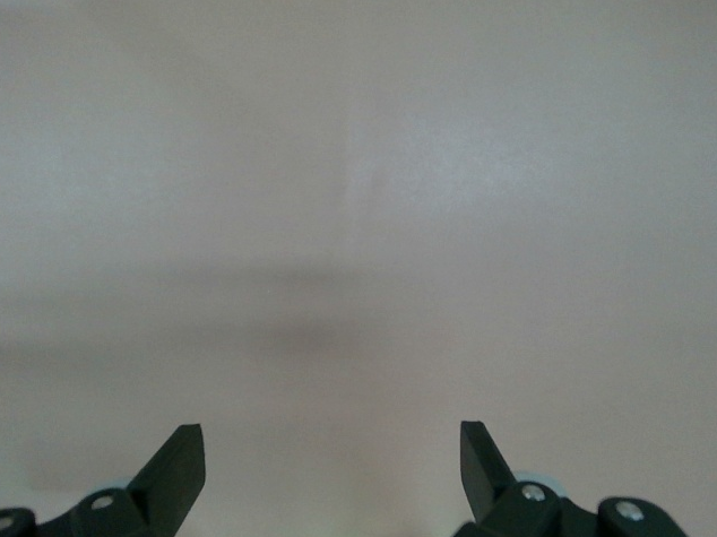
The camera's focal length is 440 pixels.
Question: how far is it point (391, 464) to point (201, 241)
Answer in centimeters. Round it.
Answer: 45 centimeters

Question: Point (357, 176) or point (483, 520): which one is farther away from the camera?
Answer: point (357, 176)

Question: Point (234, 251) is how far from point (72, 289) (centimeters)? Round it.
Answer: 27 centimeters

